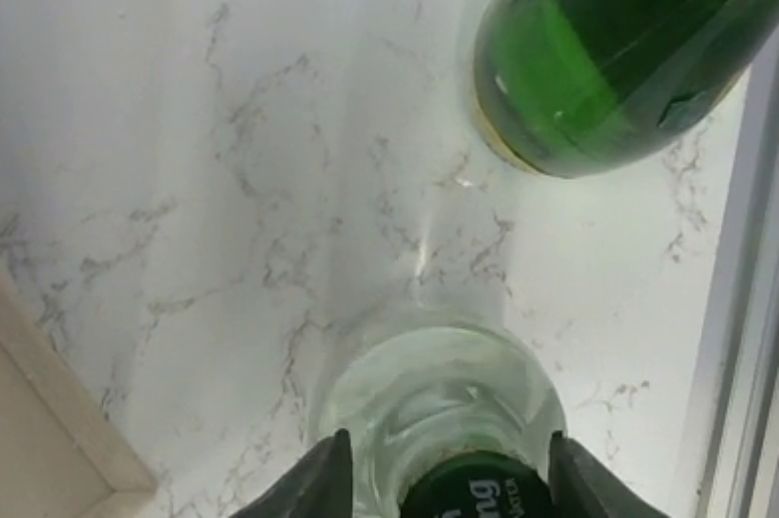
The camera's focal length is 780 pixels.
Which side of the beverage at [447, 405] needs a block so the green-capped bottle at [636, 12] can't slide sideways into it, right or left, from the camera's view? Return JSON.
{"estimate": "right"}
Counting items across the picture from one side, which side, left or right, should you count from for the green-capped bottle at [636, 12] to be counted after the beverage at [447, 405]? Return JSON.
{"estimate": "left"}
